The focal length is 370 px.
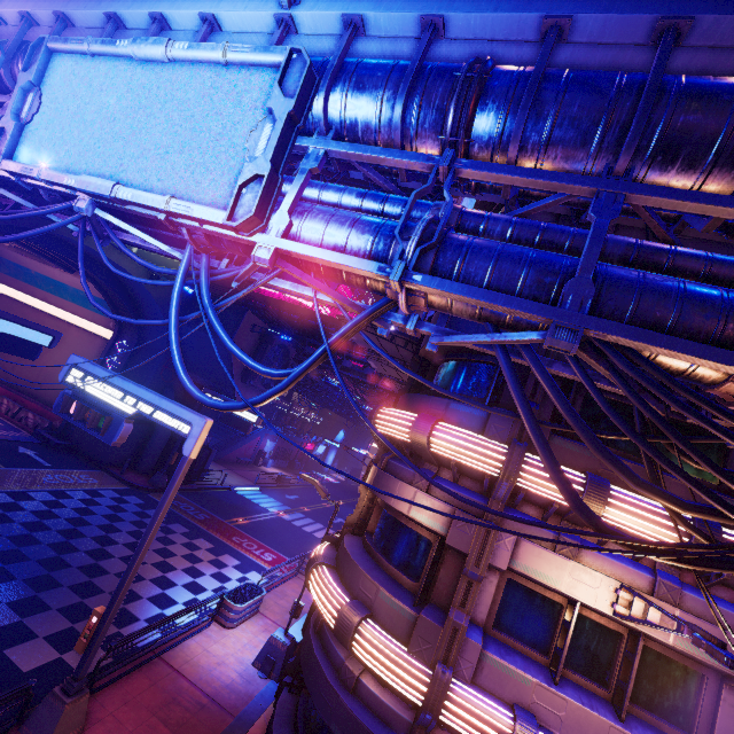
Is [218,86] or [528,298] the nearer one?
[528,298]

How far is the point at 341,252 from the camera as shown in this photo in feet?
21.5

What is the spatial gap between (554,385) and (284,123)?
592 centimetres

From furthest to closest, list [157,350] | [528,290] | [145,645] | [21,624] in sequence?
[157,350]
[145,645]
[21,624]
[528,290]

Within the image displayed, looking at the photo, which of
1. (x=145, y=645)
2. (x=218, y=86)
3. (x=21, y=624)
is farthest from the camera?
(x=145, y=645)

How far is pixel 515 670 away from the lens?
287 inches

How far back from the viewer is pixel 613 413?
4.96m

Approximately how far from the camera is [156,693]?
32.2 feet

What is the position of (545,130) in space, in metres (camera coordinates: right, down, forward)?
(2.70, -3.59, 5.56)

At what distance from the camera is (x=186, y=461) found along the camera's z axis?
8.93 meters

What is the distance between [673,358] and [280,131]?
21.1 ft

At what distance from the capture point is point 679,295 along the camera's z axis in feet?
16.1

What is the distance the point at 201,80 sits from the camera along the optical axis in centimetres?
662

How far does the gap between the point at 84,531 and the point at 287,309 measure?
29928 mm

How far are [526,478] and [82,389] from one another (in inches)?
467

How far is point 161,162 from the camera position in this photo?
21.9 feet

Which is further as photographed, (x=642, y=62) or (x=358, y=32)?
(x=358, y=32)

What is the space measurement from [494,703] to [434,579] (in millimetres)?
2281

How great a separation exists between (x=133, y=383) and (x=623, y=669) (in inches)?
510

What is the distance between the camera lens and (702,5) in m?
4.89

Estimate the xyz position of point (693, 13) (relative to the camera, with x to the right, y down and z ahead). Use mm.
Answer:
(4345, -4711, 4887)

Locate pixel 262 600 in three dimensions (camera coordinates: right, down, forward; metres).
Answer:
(-4.40, 9.79, 15.39)

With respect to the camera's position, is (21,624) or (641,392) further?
(21,624)
